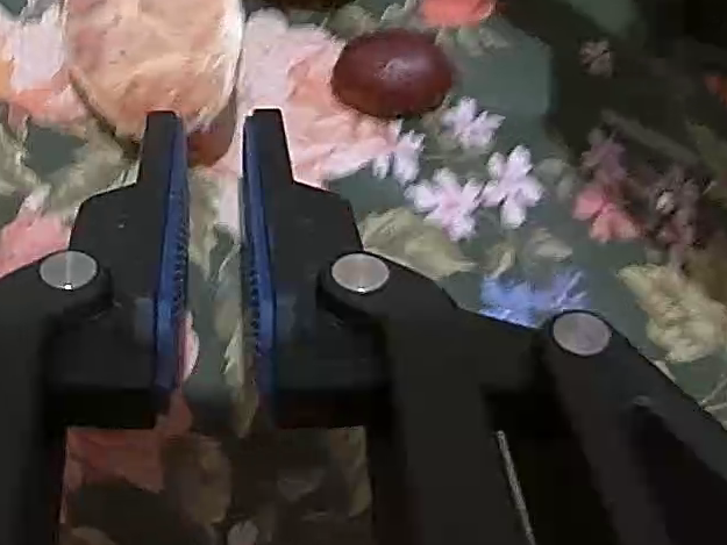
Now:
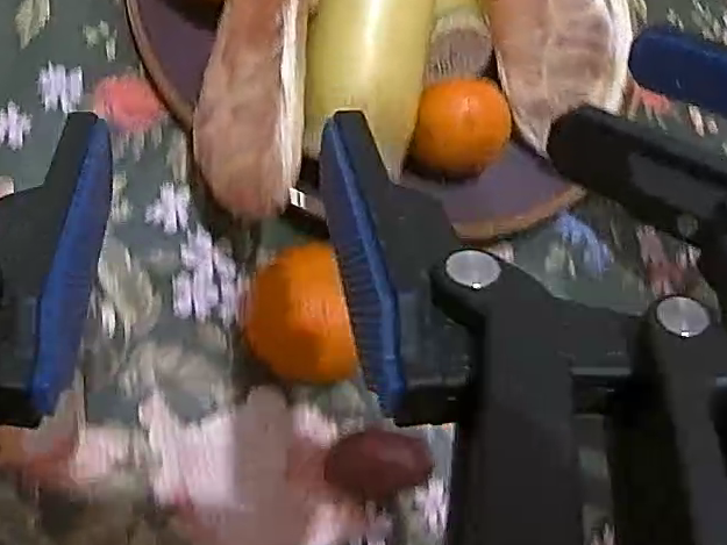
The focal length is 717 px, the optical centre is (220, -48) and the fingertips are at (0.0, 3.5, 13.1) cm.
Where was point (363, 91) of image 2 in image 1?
out of view
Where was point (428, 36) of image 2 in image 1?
out of view
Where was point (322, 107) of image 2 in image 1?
out of view
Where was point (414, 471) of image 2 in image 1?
[435, 83]
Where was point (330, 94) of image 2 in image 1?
out of view
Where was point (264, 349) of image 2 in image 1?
out of view
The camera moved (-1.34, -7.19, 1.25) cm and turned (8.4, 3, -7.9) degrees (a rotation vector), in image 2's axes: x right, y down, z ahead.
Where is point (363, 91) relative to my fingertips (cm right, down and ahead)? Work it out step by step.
Match in image 1: out of view, so can't triangulate
Depth ≈ 18.6 cm
Right of the camera = (x − centre x) × depth ÷ focal length = (363 − 220) × 18.6 ÷ 717 = 3.7 cm
Down from the camera = (y − centre y) × depth ÷ focal length = (91 − (-48)) × 18.6 ÷ 717 = 3.6 cm
Offset = (right, down, depth) − fingertips = (3.7, 3.6, 18.6) − (0.0, 3.5, 13.1) = (3.7, 0.1, 5.5) cm
Is that point where the fingertips would close? no
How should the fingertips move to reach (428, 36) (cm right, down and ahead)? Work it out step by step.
Match in image 1: out of view, so can't triangulate
Depth ≈ 20.4 cm
Right of the camera ≈ 6.1 cm
Down from the camera ≈ 2.5 cm
Offset = (right, down, depth) − fingertips = (6.1, 2.5, 20.4) − (0.0, 3.5, 13.1) = (6.1, -1.0, 7.3) cm
Is that point where the fingertips would close? no
